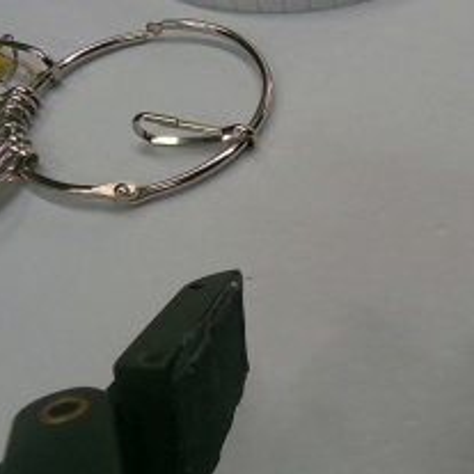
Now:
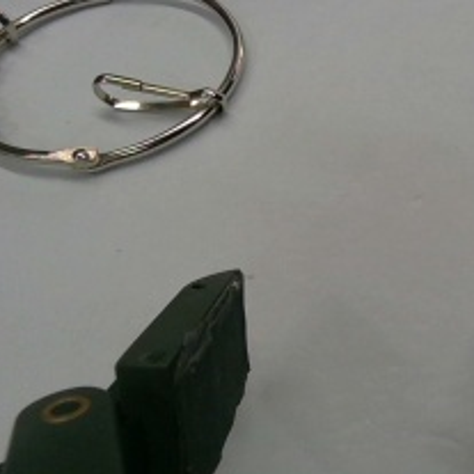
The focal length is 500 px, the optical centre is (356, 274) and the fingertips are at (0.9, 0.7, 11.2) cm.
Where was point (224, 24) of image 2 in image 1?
[253, 61]
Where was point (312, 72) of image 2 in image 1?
[337, 105]
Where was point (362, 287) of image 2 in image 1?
[381, 307]
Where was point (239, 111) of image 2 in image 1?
[268, 144]
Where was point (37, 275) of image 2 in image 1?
[81, 304]
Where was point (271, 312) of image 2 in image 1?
[284, 331]
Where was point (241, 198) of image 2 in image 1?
[271, 228]
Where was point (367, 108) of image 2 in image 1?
[391, 139]
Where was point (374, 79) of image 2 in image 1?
[397, 110]
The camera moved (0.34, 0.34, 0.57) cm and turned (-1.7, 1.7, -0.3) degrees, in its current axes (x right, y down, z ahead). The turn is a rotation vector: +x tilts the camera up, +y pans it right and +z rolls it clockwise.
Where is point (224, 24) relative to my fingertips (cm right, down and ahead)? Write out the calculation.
Same point in image 1: (253, 61)
Lens distortion: small
With the camera's turn undone = (253, 61) rotated by (1.7, -1.7, 0.3) degrees = (237, 41)
Disparity in y = 41 − 24 = 17 px
Pixels from centre = 41 − 274 = -233 px
Depth = (focal length × move down − pixels from centre × move ahead) ÷ disparity = (500 × 0.34 − (-233) × 0.57) ÷ 17 = (170 − (-132.81)) ÷ 17 = 302.81 ÷ 17 = 17.8 cm
Right of the camera = (x − centre x) × depth ÷ focal length = (224 − 356) × 17.8 ÷ 500 = -4.7 cm
Down from the camera = (y − centre y) × depth ÷ focal length = (24 − 274) × 17.8 ÷ 500 = -8.9 cm
From the fingertips = (right, down, depth) − fingertips = (-4.7, -8.9, 17.8) − (0.9, 0.7, 11.2) = (-5.6, -9.6, 6.6) cm
Between the fingers? no
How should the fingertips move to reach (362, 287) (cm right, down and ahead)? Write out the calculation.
Same point in image 1: (381, 307)
Lens distortion: small
With the camera's turn undone = (381, 307) rotated by (1.7, -1.7, 0.3) degrees = (366, 292)
Disparity in y = 292 − 287 = 5 px, too small to triangulate
Estimated depth ≈ 12.4 cm
Right of the camera = (x − centre x) × depth ÷ focal length = (362 − 356) × 12.4 ÷ 500 = 0.1 cm
Down from the camera = (y − centre y) × depth ÷ focal length = (287 − 274) × 12.4 ÷ 500 = 0.3 cm
From the fingertips = (right, down, depth) − fingertips = (0.1, 0.3, 12.4) − (0.9, 0.7, 11.2) = (-0.8, -0.4, 1.2) cm
Between the fingers? maybe
